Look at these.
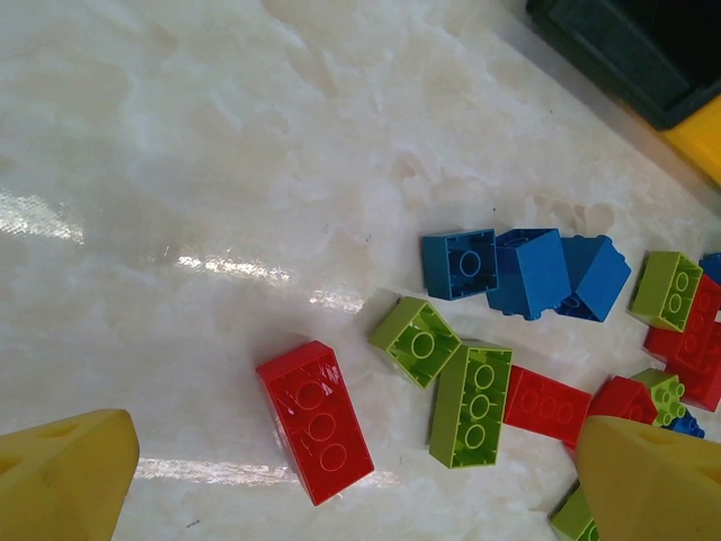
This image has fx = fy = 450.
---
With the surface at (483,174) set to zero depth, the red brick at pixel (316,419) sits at -0.056 metres.
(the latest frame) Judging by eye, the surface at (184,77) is 0.179 metres from the camera.
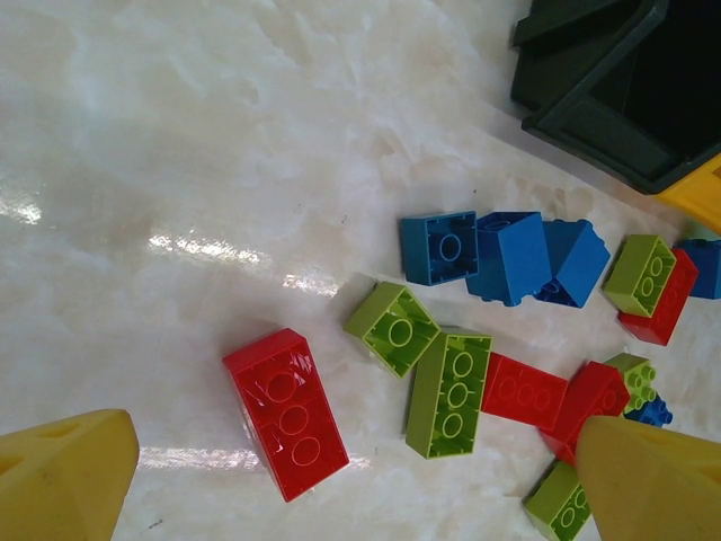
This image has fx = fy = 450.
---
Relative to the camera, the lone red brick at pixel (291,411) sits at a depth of 0.182 metres.
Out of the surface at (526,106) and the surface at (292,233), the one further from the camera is the surface at (526,106).
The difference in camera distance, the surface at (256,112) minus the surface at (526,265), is -0.042 metres.
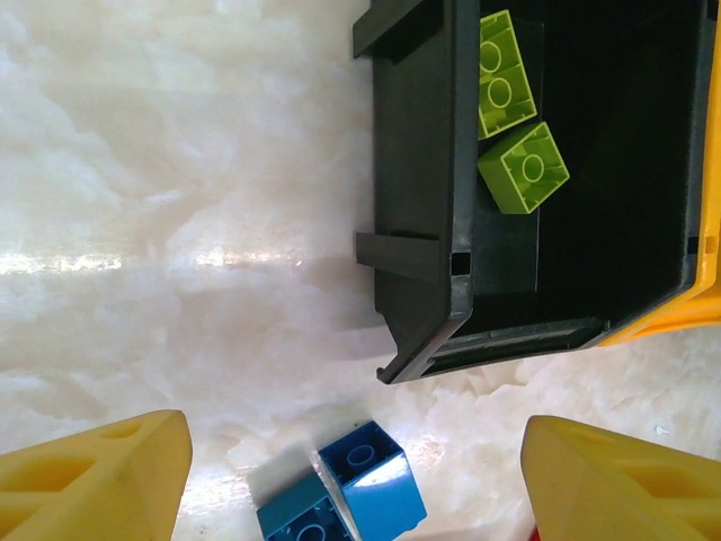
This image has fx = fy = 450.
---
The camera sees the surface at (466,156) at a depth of 0.132 metres.
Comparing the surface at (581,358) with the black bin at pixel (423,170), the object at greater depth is the surface at (581,358).
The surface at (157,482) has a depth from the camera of 0.080 metres.
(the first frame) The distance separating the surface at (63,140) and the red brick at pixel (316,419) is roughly 0.149 metres.
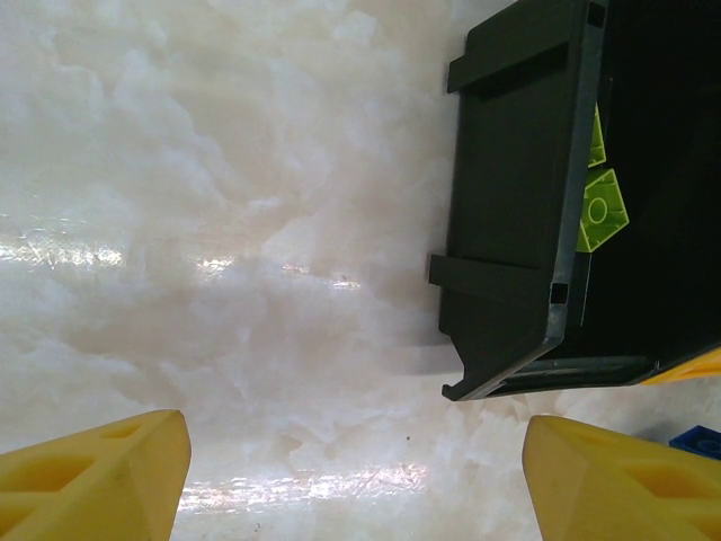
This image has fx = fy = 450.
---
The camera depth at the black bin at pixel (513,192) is 0.173 metres.
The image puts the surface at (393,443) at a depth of 0.223 metres.
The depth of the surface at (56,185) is 0.156 metres.
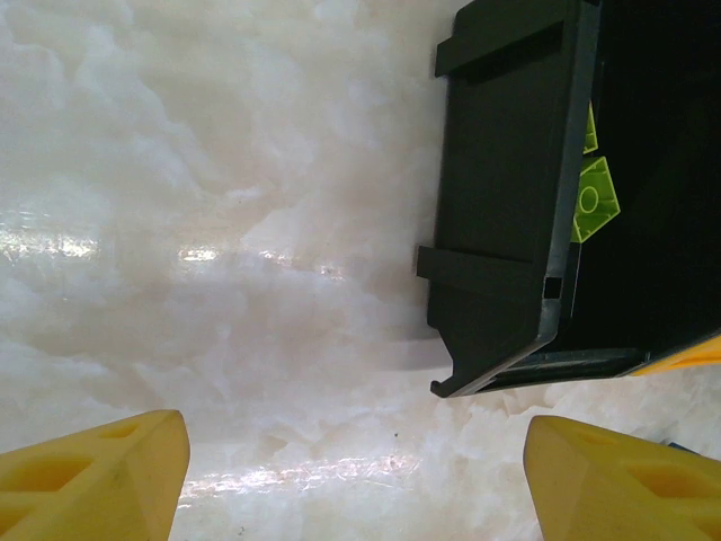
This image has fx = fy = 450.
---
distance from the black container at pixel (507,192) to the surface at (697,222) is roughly 0.108 metres
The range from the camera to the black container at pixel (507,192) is 0.163 metres.
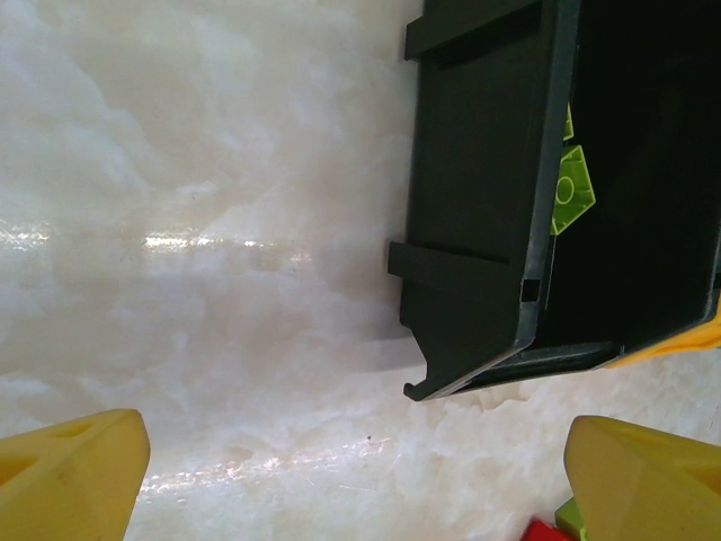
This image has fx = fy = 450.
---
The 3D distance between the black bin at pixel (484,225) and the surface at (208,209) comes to 0.099 metres.
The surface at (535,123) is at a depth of 0.126 metres.
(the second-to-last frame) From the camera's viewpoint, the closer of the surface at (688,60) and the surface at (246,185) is the surface at (246,185).
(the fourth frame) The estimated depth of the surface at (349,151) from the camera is 0.196 metres.
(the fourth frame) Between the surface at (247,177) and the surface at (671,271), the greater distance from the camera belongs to the surface at (671,271).
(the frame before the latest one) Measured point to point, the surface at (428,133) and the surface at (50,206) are 0.155 metres apart.
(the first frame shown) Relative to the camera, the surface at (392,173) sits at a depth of 0.224 metres.
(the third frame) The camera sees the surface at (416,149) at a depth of 0.162 metres.
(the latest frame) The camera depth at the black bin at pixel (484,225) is 0.151 metres.
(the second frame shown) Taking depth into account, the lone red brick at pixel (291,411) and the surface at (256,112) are 0.124 metres apart.
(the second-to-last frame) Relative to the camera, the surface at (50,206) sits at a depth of 0.149 metres.
